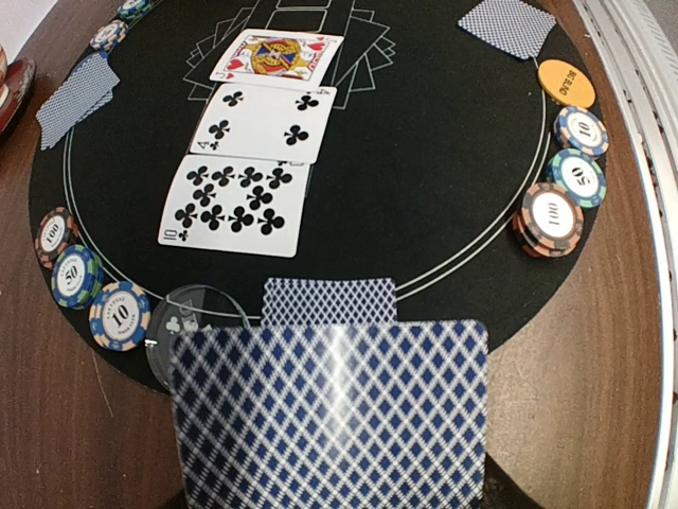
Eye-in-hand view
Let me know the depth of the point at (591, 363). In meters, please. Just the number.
0.163
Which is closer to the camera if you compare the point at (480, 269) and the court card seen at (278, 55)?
point at (480, 269)
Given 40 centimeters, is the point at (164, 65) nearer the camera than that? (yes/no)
yes
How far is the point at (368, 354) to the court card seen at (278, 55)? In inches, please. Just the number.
9.3
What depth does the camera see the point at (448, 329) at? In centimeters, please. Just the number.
6.5
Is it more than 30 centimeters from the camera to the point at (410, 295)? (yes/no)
no
